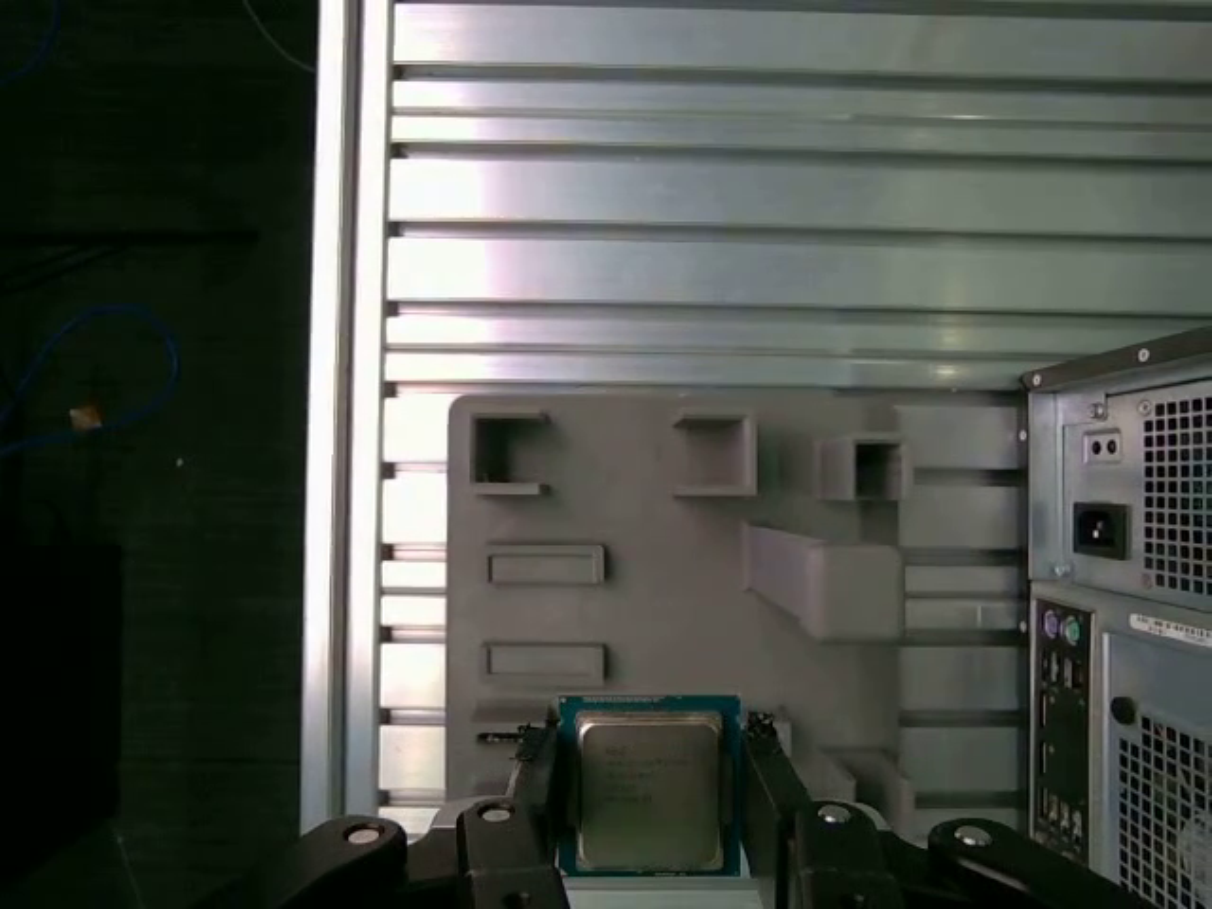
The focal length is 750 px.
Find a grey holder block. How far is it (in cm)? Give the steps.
Position in the image: (843, 591)
Edges: (814, 638), (829, 544)
Span in pixels = sqrt((829 - 814)^2 + (638 - 544)^2) = 95 px
Physical span ≈ 2.8 cm
Depth = focal length * physical span / span in pixels = 750 * 2.8 / 95 = 22.1 cm
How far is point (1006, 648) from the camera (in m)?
0.368
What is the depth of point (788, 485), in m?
0.363
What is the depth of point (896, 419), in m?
0.367
